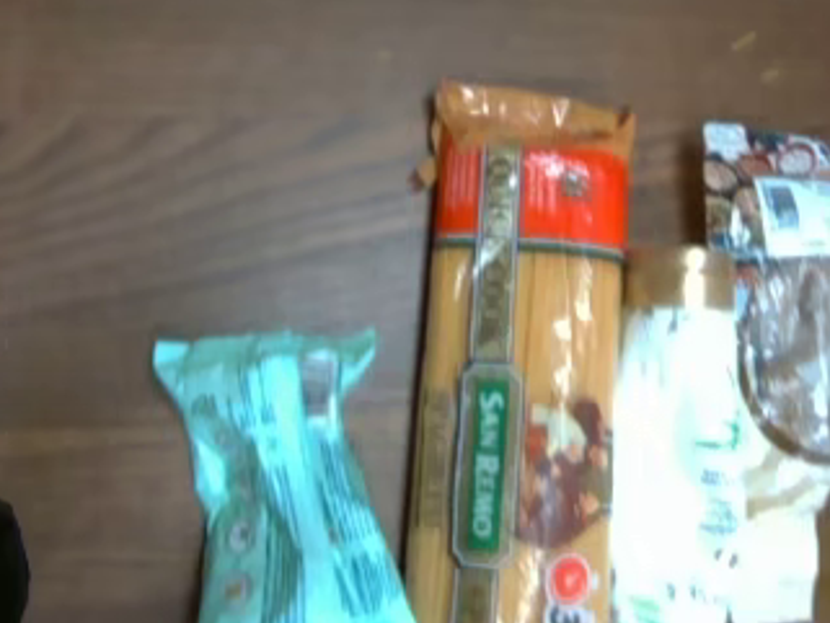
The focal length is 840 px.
Which way in the onboard image, up or down, gets the tool pointing at the teal packet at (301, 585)?
Down
What is the Euclidean distance from the gripper fingertips to the long orange spaghetti pack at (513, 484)?
24.2 cm
What lateral correction lines the TCP up with the teal packet?
5.4 cm to the left
Ignoring left-right and up-down, how far ahead of the fingers along the gripper's axis is the teal packet?
15.1 cm
